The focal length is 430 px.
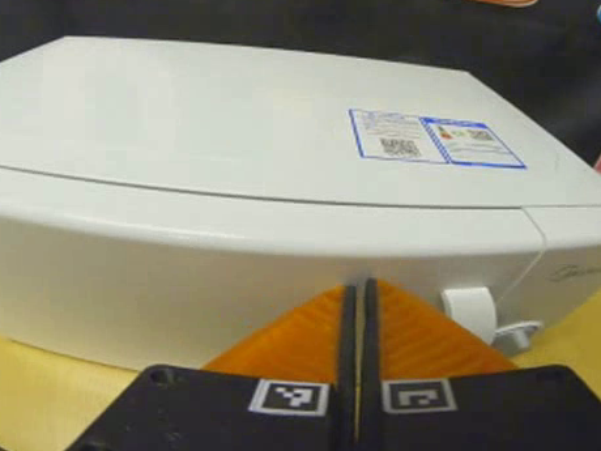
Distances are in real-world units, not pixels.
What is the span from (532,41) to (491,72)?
8.3 centimetres

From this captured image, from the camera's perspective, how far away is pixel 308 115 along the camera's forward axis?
8.12 inches

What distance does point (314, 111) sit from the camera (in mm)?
210

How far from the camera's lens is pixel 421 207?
0.151 metres

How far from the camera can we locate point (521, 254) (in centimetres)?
14.2

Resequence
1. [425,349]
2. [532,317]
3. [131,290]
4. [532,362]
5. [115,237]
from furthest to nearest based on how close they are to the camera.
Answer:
[532,362], [532,317], [131,290], [115,237], [425,349]

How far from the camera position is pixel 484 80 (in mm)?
531

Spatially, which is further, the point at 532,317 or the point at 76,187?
the point at 532,317

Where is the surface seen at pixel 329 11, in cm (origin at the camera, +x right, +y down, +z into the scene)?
(3.1, -30.1, 45.6)

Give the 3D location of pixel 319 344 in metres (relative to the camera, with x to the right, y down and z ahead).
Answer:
(0.004, 0.037, 0.111)

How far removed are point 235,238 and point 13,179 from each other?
0.298 feet

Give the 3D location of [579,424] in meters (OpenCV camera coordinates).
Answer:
(0.050, 0.049, 0.060)

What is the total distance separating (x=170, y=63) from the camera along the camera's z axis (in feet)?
0.822

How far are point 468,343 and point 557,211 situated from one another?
0.092 metres

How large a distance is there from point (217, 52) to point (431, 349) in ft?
0.889

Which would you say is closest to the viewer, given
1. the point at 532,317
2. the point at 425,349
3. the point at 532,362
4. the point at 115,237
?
the point at 425,349

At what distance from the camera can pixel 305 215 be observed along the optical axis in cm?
14.1

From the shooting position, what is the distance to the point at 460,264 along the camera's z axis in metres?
0.143

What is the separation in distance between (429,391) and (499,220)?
9.5 centimetres

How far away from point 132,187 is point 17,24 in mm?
577

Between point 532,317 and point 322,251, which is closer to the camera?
point 322,251

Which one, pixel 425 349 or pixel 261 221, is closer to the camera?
pixel 425 349

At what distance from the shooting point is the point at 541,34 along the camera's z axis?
1.512 feet
